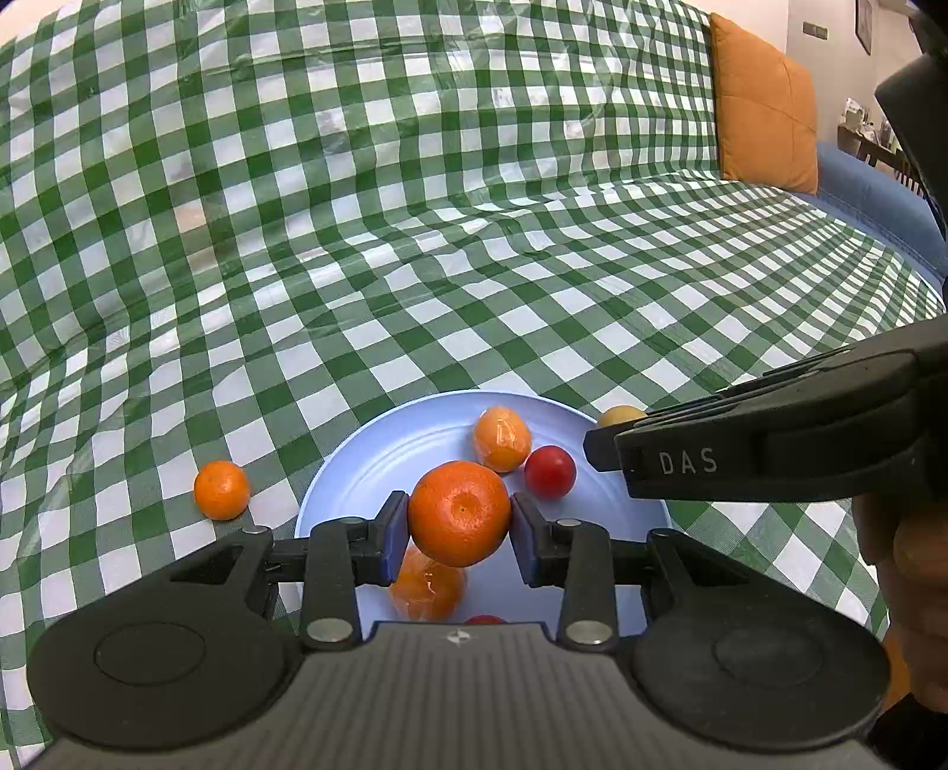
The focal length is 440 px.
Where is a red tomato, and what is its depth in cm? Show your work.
Position in the image: (551, 469)
Edges: (550, 445), (550, 498)
Size in the image = 498 − 445 = 53 px
Physical size ≈ 3.0 cm
Distance = focal length × physical size / size in the image = 440 × 3.0 / 53 = 24.9 cm
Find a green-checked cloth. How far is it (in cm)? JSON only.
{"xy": [274, 223], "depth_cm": 45.0}
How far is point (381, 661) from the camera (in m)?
0.053
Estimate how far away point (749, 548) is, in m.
0.218
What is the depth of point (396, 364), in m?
0.341
